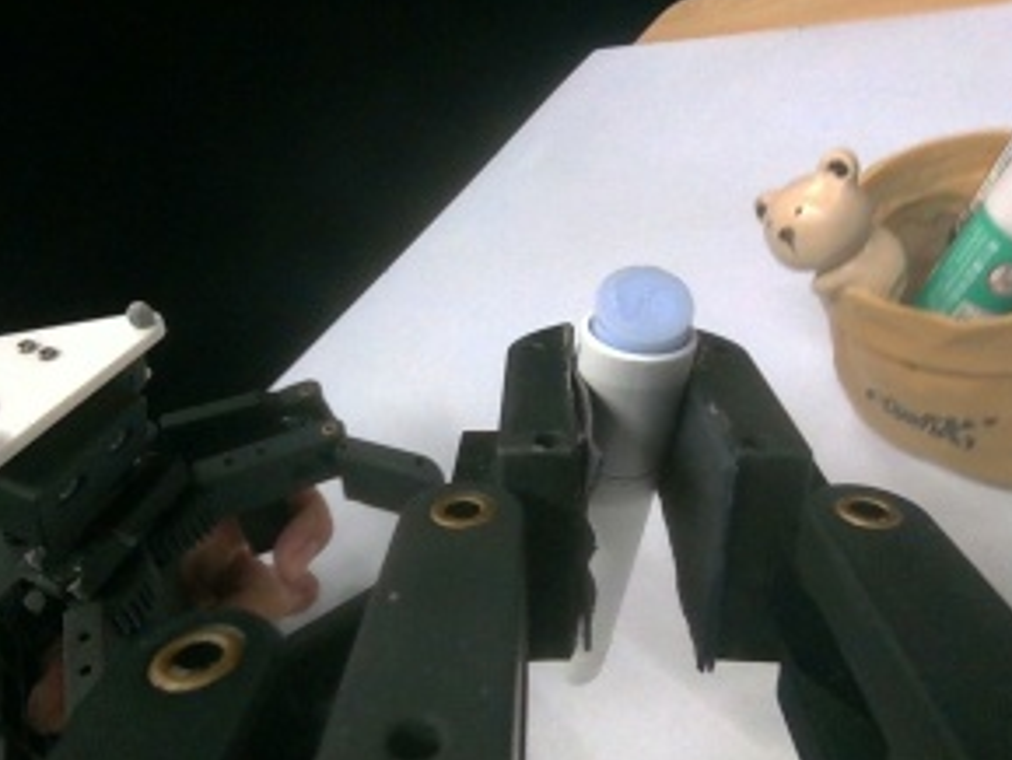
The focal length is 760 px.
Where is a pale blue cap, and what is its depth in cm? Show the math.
Pixel: (642, 313)
Edges: (597, 309), (691, 309)
Apparent span = 691 − 597 = 94 px
Real span ≈ 1.1 cm
Depth = focal length × real span / apparent span = 760 × 1.1 / 94 = 8.9 cm
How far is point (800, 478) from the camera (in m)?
0.076
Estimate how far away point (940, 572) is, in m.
0.062
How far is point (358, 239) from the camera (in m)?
1.101
